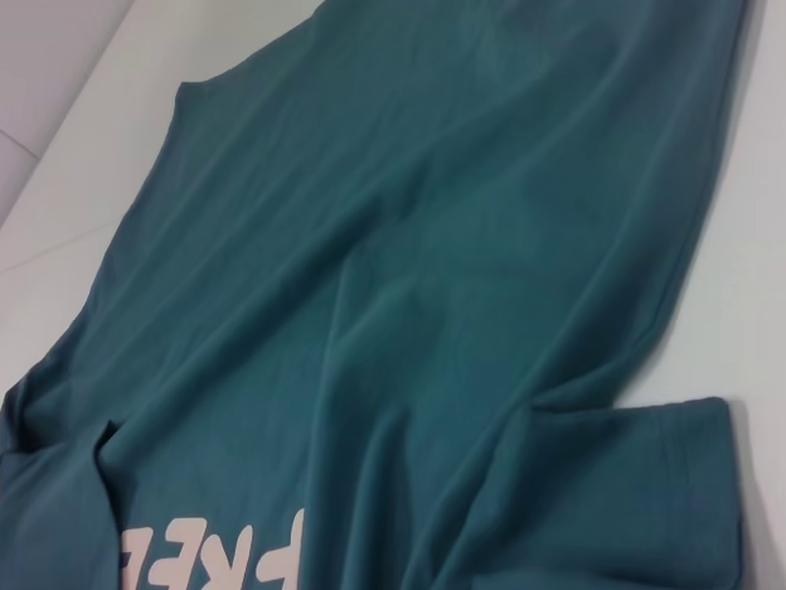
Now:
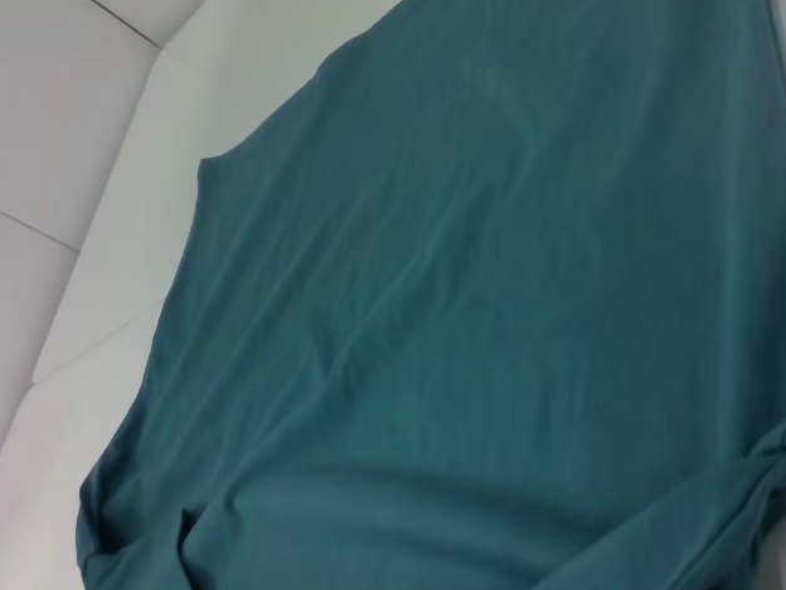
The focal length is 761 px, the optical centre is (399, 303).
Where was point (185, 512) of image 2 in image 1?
[111, 422]
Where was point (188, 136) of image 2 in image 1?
[172, 59]
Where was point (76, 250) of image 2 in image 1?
[36, 156]
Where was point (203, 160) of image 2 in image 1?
[183, 84]
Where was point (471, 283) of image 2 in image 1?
[437, 234]
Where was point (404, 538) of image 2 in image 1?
[332, 467]
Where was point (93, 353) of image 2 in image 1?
[40, 261]
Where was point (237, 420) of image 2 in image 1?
[180, 340]
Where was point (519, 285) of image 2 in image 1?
[484, 242]
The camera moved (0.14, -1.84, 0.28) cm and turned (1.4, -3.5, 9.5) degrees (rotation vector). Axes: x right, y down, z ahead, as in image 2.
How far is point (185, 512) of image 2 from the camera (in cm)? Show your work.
Same point in image 1: (111, 422)
Lens distortion: small
Corrected for the turn = (111, 422) rotated by (-1.4, 3.5, -9.5) degrees = (186, 480)
Disparity in y = 480 − 512 = -32 px
Pixels from centre = 480 − 303 = 177 px
Depth = (focal length × move down − pixels from centre × move ahead) / disparity = (761 × (-1.84) − 177 × 0.28) / (-32) = (-1400.24 − 49.56) / (-32) = -1449.8 / (-32) = 45.3 cm
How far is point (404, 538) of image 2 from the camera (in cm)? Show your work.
Same point in image 1: (332, 467)
Lens distortion: small
Corrected for the turn = (332, 467) rotated by (-1.4, 3.5, -9.5) degrees = (408, 491)
Disparity in y = 491 − 538 = -47 px
Pixels from centre = 491 − 303 = 188 px
Depth = (focal length × move down − pixels from centre × move ahead) / disparity = (761 × (-1.84) − 188 × 0.28) / (-47) = (-1400.24 − 52.64) / (-47) = -1452.88 / (-47) = 30.9 cm
